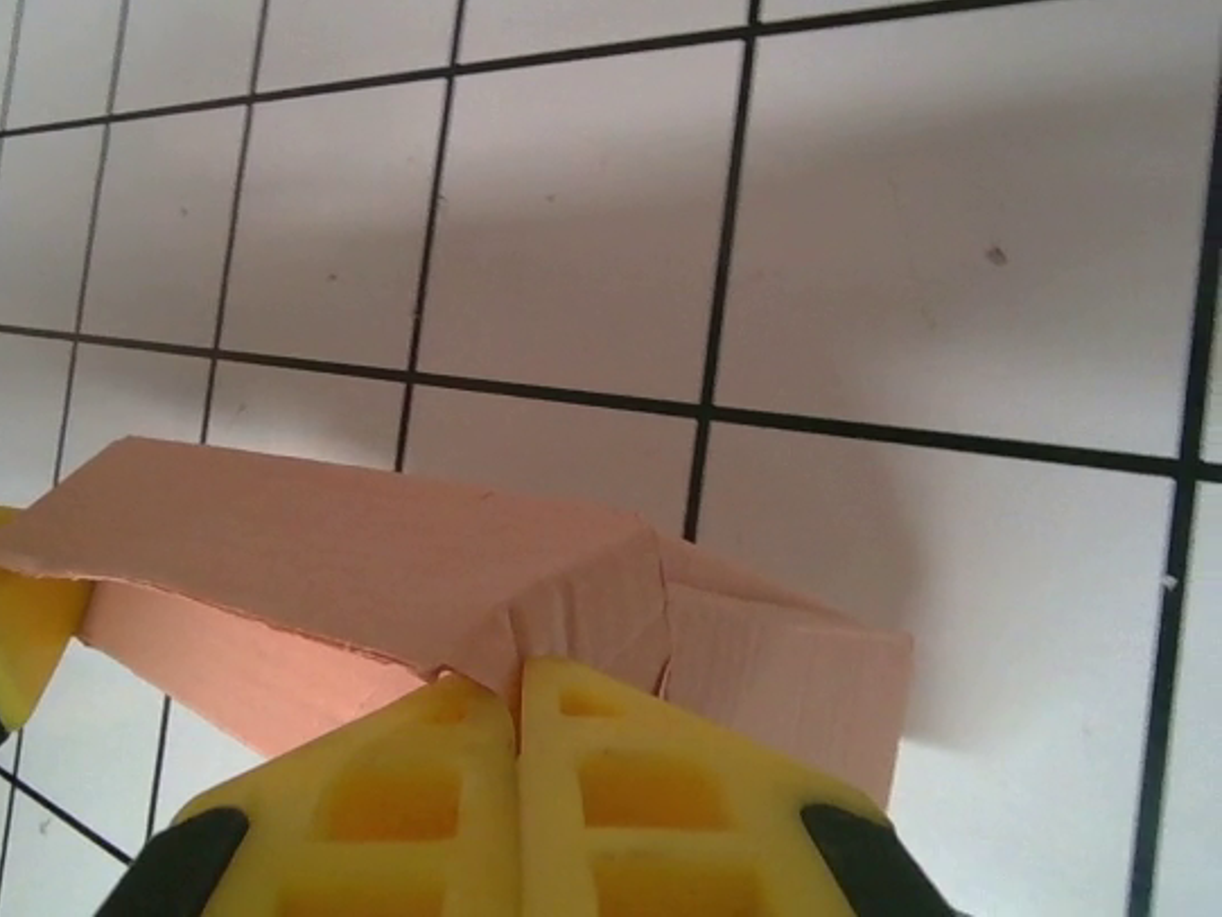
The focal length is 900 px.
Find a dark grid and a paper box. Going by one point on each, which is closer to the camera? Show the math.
Dark grid: pixel (1184, 470), depth ≈ 17.2 cm
Paper box: pixel (285, 590), depth ≈ 11.8 cm
Comparison: 11.8 < 17.2
Answer: paper box
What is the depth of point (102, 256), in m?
0.40
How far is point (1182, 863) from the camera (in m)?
0.17
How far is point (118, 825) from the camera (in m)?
0.35
